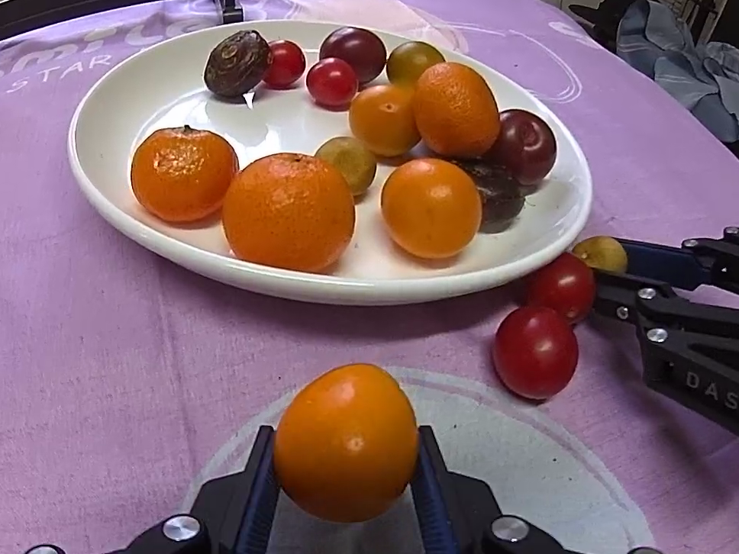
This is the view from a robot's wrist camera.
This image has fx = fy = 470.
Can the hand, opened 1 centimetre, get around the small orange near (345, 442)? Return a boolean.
false

